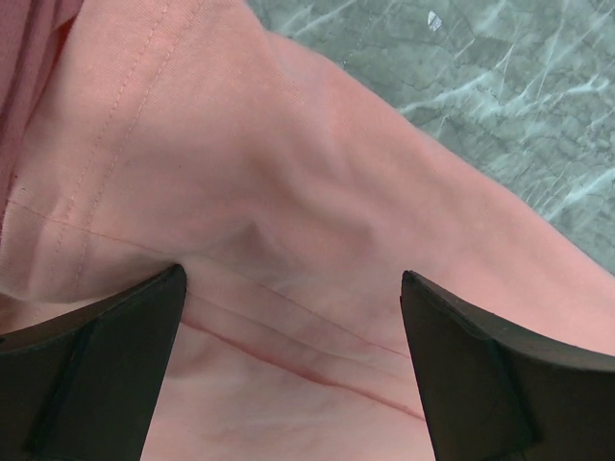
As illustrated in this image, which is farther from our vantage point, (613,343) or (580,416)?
(613,343)

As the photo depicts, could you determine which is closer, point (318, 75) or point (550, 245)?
point (318, 75)

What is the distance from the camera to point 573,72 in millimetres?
183

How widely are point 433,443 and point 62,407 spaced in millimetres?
97

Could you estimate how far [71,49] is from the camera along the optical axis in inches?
3.96

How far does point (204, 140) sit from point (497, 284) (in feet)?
0.553

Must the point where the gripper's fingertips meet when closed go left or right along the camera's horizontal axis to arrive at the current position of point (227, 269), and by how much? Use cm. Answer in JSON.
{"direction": "left", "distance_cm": 2.7}

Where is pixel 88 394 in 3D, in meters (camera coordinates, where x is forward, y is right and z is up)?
(0.085, -0.050, -0.037)

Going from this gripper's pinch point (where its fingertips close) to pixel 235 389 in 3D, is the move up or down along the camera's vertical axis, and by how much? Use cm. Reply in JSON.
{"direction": "down", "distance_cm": 5.5}

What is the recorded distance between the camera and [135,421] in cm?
10.8

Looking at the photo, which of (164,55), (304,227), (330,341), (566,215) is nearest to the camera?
(164,55)

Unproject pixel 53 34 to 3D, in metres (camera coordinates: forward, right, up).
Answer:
(0.095, -0.065, 0.051)

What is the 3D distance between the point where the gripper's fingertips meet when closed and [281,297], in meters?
0.023

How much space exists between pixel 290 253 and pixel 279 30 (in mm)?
88

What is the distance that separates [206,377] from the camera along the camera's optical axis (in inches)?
6.61

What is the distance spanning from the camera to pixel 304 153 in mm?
141

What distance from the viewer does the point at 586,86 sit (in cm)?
18.7

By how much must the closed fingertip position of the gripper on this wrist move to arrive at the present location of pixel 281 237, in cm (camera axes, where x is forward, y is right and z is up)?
(0.7, -0.4, 1.6)

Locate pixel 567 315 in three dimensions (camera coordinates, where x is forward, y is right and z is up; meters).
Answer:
(0.218, 0.153, -0.048)

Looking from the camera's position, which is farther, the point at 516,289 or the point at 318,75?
the point at 516,289

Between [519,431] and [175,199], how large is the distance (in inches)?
4.63

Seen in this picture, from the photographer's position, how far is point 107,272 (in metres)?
0.131

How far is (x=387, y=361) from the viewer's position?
0.643ft

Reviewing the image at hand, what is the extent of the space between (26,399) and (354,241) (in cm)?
12.9

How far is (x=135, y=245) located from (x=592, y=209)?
0.777 ft

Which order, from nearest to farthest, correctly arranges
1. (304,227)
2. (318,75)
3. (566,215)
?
1. (318,75)
2. (304,227)
3. (566,215)

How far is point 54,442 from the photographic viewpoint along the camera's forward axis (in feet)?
0.248
